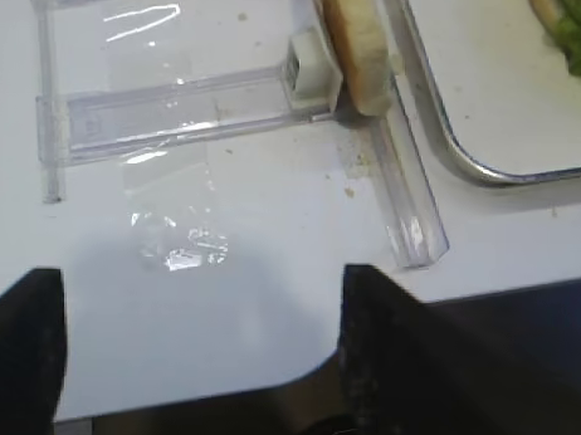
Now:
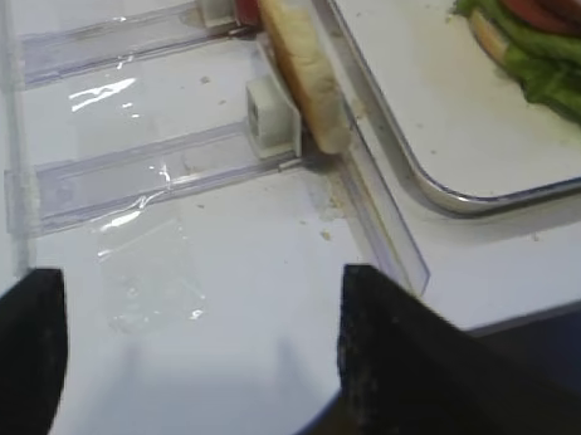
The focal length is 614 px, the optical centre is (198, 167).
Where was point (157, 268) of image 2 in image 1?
[183, 210]
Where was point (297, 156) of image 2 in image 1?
[330, 111]
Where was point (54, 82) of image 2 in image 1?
[88, 4]
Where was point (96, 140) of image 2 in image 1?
[128, 71]
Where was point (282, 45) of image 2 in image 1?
[336, 8]
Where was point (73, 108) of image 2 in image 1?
[107, 35]
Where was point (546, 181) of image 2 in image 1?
[575, 160]
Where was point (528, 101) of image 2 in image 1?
[571, 73]
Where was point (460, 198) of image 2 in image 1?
[488, 171]
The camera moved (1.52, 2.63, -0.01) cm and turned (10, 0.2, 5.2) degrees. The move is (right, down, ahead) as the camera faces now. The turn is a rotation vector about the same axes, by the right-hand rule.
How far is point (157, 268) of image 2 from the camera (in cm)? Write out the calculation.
Match in image 1: (183, 210)
Lens distortion: small
Without the rotation = (183, 210) rotated by (-10, -0.2, -5.2) degrees = (189, 321)
Disparity in y = 321 - 268 = 53 px
Pixels from centre = 321 - 167 = 154 px
Depth = (focal length × move down - pixels from centre × move ahead) / disparity = (614 × 2.63 - 154 × (-0.01)) / 53 = (1614.82 - (-1.54)) / 53 = 1616.36 / 53 = 30.5 cm
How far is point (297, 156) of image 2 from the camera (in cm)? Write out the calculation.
Match in image 1: (330, 111)
Lens distortion: small
Without the rotation = (330, 111) rotated by (-10, -0.2, -5.2) degrees = (327, 207)
Disparity in y = 207 - 156 = 51 px
Pixels from centre = 207 - 167 = 40 px
Depth = (focal length × move down - pixels from centre × move ahead) / disparity = (614 × 2.63 - 40 × (-0.01)) / 51 = (1614.82 - (-0.4)) / 51 = 1615.22 / 51 = 31.7 cm
